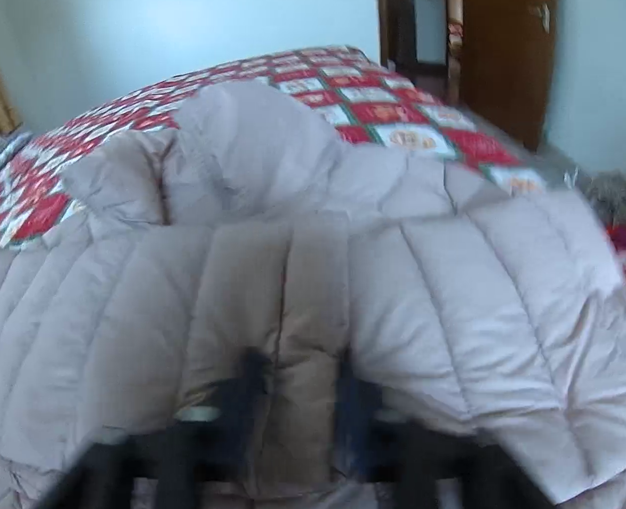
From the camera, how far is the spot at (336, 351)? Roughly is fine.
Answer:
Roughly 4 inches.
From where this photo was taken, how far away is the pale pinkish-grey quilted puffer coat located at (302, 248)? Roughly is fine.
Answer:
Roughly 6 inches.
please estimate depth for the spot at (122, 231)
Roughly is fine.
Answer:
Roughly 7 inches.
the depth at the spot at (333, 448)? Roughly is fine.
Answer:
Roughly 3 inches.
